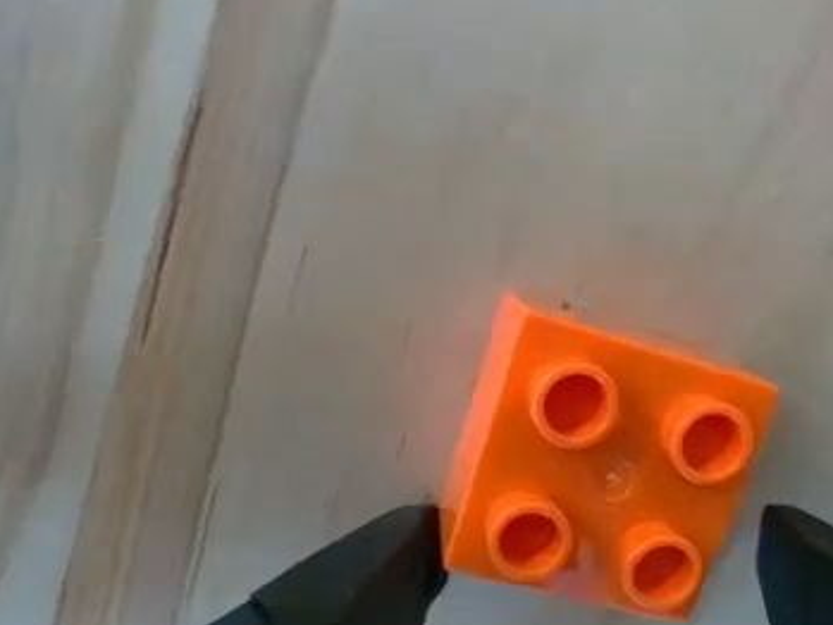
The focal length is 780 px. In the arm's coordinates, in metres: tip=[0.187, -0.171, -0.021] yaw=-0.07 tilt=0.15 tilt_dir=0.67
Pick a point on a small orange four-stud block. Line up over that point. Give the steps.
Small orange four-stud block: pixel (607, 490)
Spot straight below the gripper: (606, 545)
Offset right in the image ≈ -0.004 m
Offset up in the image ≈ 0.015 m
Image right, in the arm's axes = (cos(yaw), sin(yaw)) = (cos(-0.07), sin(-0.07)) = (0.998, -0.070)
Image up, in the arm's axes = (-sin(yaw), cos(yaw)) = (0.070, 0.998)
Move = offset right × image right + offset up × image up = -0.004 × (0.998, -0.070) + 0.015 × (0.070, 0.998) = (-0.003, 0.015) m
Target = tip + move = (0.187, -0.171) + (-0.003, 0.015) = (0.184, -0.156) m
Distance to move = √((-0.003)² + 0.015²) = 0.015 m
Already lined up (within 0.02 m)? 0.015 < 0.02, so yes
